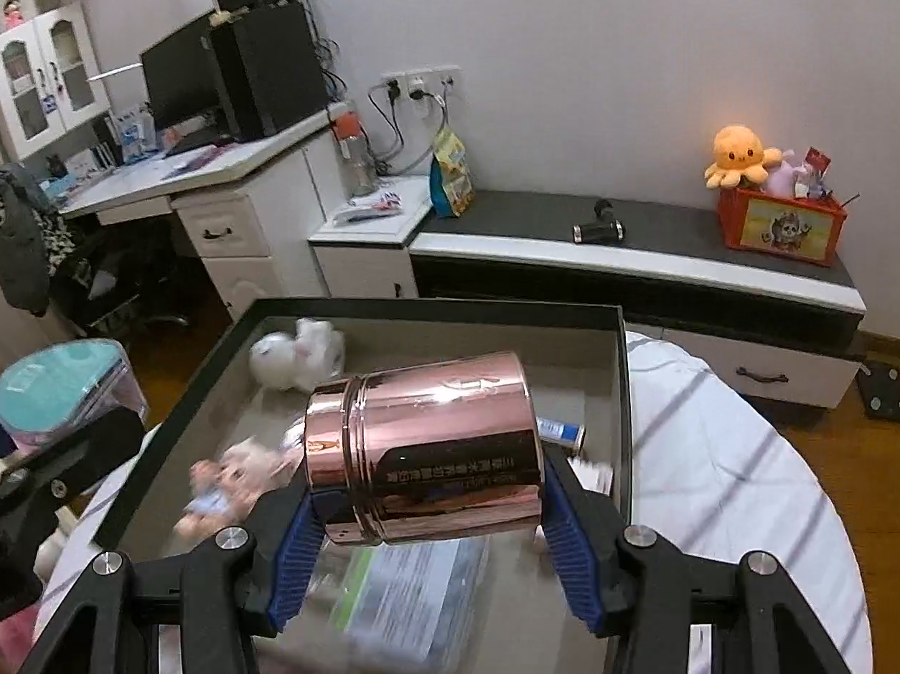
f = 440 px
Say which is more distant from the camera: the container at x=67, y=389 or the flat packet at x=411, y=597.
flat packet
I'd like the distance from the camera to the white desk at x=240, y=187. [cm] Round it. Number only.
93
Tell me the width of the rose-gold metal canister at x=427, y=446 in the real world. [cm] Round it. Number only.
5
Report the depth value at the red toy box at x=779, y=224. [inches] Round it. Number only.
31
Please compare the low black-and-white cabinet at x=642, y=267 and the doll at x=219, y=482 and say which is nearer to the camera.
doll
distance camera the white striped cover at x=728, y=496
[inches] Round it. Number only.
8
